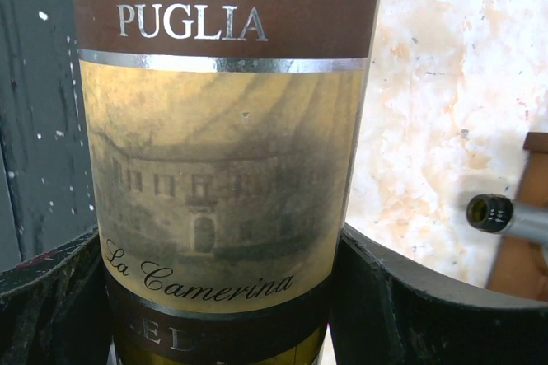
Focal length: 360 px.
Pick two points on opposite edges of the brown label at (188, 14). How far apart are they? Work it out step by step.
Actual size: about 6.2 cm
Endpoints: (75, 14), (374, 14)
Size in pixels = 374 - 75 = 299 px
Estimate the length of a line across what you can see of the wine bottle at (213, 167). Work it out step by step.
Actual size: about 6.1 cm
Endpoints: (92, 167), (350, 167)
Size in pixels = 350 - 92 = 258 px
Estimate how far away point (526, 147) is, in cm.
29.1
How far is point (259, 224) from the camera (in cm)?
7.5
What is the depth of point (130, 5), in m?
0.062
